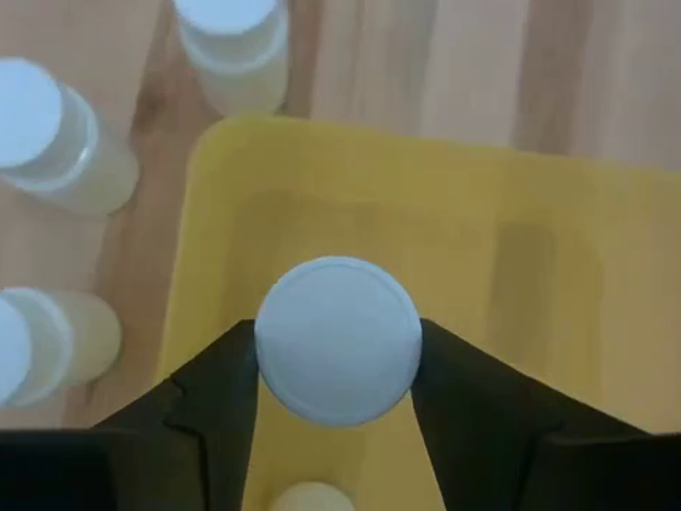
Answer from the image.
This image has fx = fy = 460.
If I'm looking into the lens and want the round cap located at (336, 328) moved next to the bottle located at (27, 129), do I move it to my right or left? right
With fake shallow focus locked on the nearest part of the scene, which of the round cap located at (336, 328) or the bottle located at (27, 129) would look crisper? the round cap
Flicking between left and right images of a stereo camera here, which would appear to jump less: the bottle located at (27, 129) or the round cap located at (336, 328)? the bottle
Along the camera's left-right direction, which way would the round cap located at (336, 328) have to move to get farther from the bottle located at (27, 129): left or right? right
